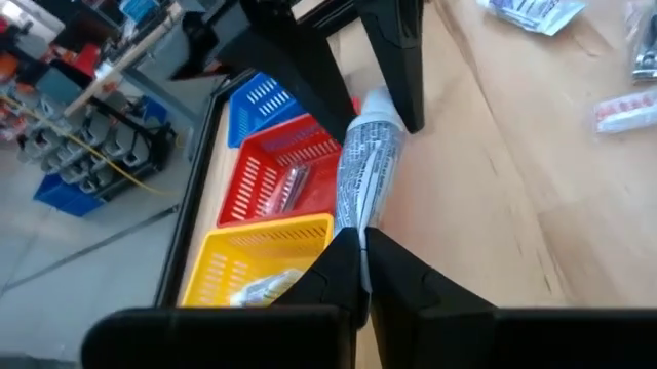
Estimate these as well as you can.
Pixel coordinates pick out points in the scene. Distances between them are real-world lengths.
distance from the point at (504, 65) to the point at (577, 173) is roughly 12.6 cm
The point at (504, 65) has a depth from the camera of 29.5 cm.
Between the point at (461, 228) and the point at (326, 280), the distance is 20.0 cm.
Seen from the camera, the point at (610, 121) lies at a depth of 21.4 cm.
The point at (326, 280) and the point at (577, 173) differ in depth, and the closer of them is the point at (326, 280).
